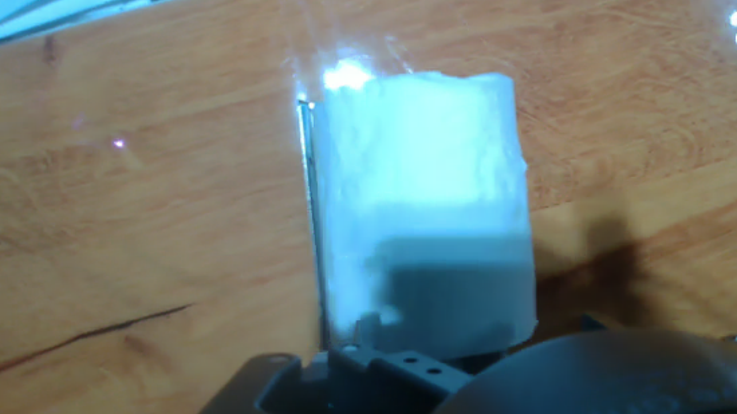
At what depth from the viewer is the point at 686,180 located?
338 millimetres

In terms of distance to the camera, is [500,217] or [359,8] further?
[359,8]

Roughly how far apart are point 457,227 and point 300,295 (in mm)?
140

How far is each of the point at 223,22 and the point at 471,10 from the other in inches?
5.42

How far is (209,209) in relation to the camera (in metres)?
0.341

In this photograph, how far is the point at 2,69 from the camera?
0.339 metres

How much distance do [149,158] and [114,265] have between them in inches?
2.48

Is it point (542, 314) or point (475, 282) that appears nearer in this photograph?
point (475, 282)

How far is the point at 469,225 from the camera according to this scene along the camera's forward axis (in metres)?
0.231

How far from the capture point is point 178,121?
1.113ft

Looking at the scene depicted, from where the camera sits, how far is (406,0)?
1.100 ft

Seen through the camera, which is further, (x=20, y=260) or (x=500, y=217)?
(x=20, y=260)

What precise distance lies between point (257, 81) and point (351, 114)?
0.119 m

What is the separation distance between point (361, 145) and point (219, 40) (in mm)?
146

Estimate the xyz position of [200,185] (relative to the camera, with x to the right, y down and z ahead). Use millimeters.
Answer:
(-94, -12, 341)

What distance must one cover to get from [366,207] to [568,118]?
0.160 m

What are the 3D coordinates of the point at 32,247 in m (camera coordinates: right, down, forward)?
(-0.187, 0.022, 0.342)

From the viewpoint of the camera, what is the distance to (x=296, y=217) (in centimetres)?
34.1

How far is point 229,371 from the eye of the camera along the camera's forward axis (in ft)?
1.132

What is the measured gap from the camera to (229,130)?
13.36 inches

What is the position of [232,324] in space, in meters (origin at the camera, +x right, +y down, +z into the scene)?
(-0.076, 0.066, 0.344)
